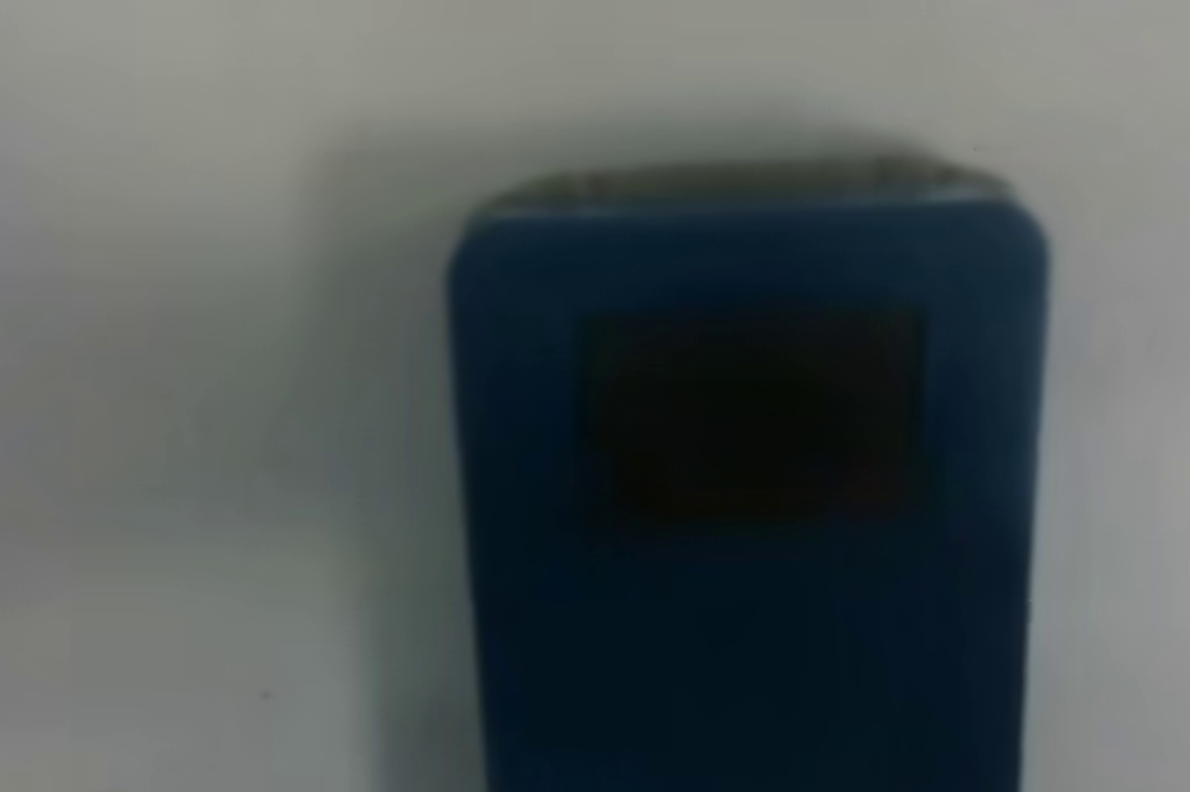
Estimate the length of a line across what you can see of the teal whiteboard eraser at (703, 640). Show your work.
True size ≈ 4.7 cm
Edge pixels: (476, 640), (1026, 640)
Size in pixels = 1026 - 476 = 550 px
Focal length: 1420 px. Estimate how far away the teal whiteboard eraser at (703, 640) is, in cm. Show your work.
Depth = focal length × true size / size in pixels = 1420 × 4.7 / 550 = 12.1 cm
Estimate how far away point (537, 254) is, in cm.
11.5
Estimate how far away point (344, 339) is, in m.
0.146
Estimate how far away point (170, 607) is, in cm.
15.0
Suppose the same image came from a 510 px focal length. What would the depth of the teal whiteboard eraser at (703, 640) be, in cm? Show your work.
Depth = focal length × true size / size in pixels = 510 × 4.7 / 550 = 4.4 cm
